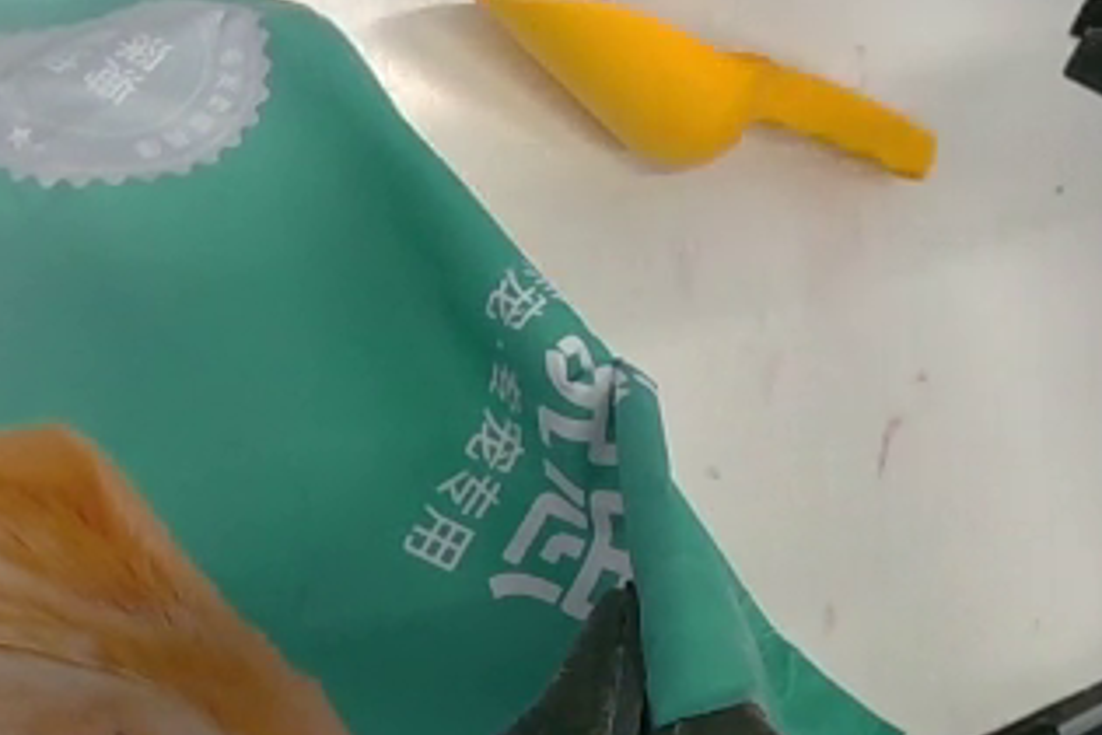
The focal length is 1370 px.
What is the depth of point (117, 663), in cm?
18.8
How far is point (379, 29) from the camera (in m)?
0.456
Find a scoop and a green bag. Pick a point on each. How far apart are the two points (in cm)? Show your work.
Scoop: pixel (669, 96), depth ≈ 47.1 cm
Green bag: pixel (96, 435), depth ≈ 19.1 cm
Difference in the image plane ≈ 13.9 cm
Depth difference = 47.1 - 19.1 = 28.0 cm
Straight-line distance = √(difference in the image plane² + depth difference²) = √(13.9² + 28.0²) = 31.3 cm
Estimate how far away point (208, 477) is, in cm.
18.9
